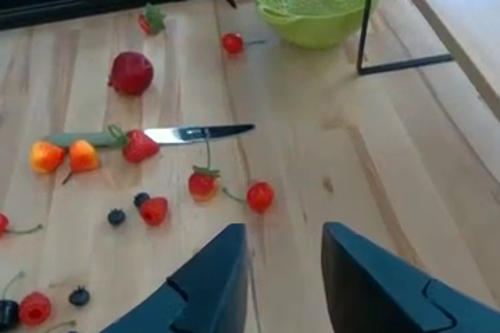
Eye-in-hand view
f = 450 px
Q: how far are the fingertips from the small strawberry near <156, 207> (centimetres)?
29.6

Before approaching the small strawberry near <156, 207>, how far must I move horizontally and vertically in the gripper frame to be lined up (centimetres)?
9.2 to the left and 11.0 down

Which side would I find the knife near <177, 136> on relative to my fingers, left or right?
left

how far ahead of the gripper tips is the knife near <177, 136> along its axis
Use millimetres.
352

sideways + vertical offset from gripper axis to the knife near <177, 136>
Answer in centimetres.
8.6 to the left and 7.4 down

